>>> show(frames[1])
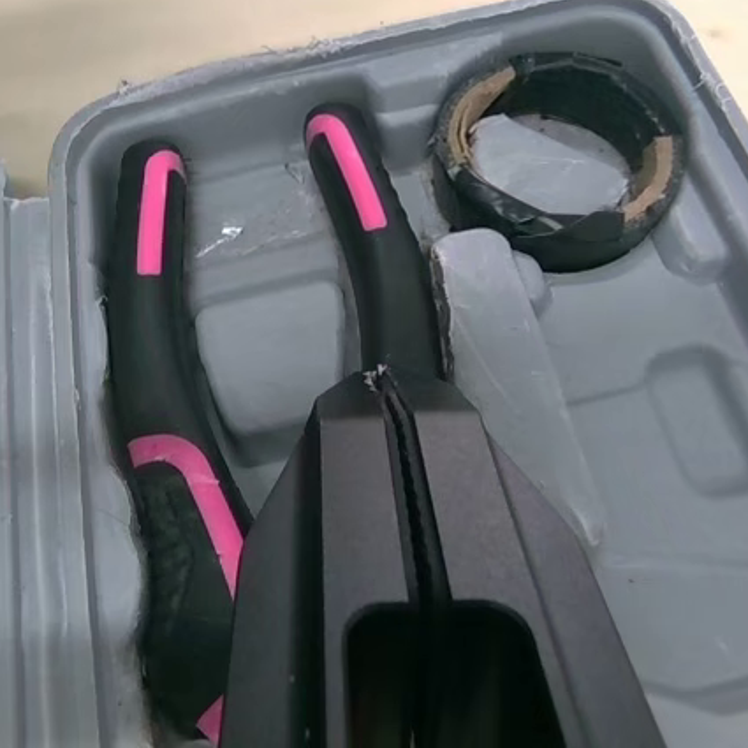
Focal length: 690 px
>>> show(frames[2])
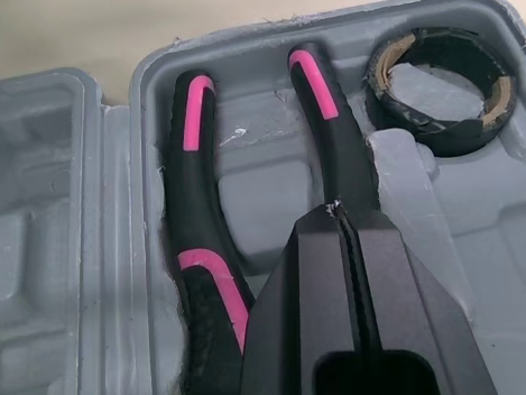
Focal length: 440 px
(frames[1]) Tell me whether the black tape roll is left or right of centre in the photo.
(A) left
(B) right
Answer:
(B) right
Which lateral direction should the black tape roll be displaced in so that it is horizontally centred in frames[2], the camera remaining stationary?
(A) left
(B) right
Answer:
(A) left
